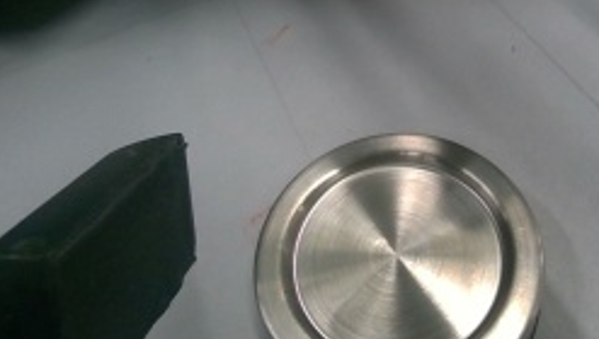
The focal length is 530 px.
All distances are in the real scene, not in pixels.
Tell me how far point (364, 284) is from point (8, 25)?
20.8 centimetres

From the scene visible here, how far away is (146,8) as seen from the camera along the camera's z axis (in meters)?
0.23

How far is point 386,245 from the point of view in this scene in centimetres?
13.1

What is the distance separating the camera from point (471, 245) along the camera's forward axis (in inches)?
4.94

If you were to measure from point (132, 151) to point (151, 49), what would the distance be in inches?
5.66

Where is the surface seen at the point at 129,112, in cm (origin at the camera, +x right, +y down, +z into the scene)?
(-6.1, -2.1, 20.3)

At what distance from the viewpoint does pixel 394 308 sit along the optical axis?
0.403 ft

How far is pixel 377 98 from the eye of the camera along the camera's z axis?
0.591 feet

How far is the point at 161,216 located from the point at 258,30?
145mm

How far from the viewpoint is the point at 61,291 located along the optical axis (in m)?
0.06

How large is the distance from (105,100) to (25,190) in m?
0.04

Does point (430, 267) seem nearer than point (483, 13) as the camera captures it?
Yes

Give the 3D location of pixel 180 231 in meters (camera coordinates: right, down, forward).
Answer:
(-0.018, 0.010, 0.089)

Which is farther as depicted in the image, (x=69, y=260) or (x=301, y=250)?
(x=301, y=250)

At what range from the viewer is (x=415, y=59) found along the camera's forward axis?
0.19 meters

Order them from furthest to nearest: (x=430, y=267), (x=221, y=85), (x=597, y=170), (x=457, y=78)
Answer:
(x=221, y=85), (x=457, y=78), (x=597, y=170), (x=430, y=267)

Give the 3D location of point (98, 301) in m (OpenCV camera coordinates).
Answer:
(-0.024, 0.016, 0.070)

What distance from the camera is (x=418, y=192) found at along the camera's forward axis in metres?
0.14

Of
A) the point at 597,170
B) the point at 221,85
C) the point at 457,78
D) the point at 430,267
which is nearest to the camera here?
the point at 430,267

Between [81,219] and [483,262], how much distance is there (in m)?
0.09

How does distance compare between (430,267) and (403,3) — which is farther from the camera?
(403,3)

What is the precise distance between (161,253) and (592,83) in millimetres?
147

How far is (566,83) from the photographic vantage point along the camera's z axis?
16.4 centimetres
